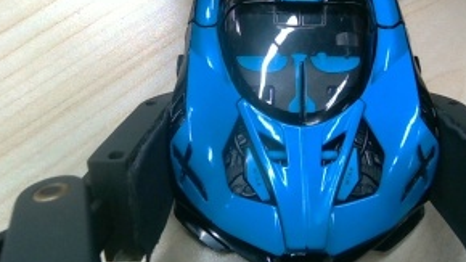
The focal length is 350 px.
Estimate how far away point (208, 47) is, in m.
0.09
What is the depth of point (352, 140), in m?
0.08
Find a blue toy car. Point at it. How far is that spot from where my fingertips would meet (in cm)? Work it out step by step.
Where the fingertips would meet: pixel (293, 116), depth ≈ 11.4 cm
Blue toy car: pixel (304, 145), depth ≈ 7.7 cm
Forward = object depth − fingertip depth = 7.7 − 11.4 = -3.7 cm
Right of the fingertips ≈ -0.1 cm
Down from the fingertips ≈ 0.4 cm
Distance = √(forward² + right² + down²) = √((-3.7)² + (-0.1)² + 0.4²) = 3.7 cm
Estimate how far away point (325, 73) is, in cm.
8.3
